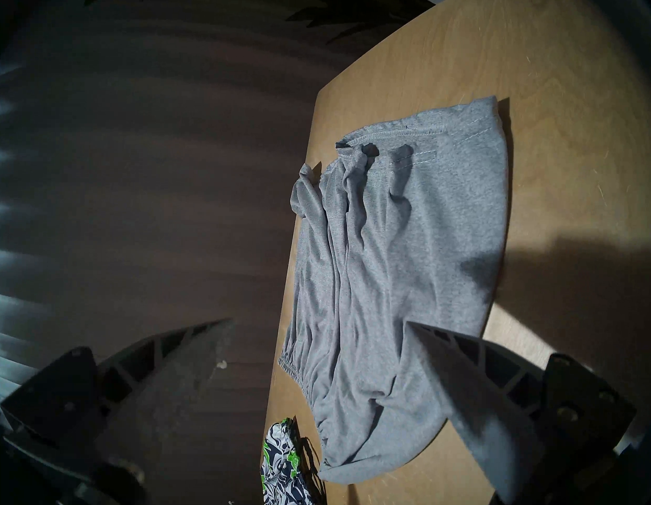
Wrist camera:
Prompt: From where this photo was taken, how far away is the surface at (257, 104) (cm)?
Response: 90.3 cm.

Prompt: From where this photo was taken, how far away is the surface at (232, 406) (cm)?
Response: 129.6 cm.

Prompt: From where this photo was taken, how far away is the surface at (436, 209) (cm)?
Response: 17.8 cm.

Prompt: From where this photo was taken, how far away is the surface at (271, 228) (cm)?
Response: 106.9 cm.

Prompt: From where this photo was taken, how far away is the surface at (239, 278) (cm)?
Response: 109.9 cm.

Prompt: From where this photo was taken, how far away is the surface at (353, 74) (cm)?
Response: 34.4 cm.

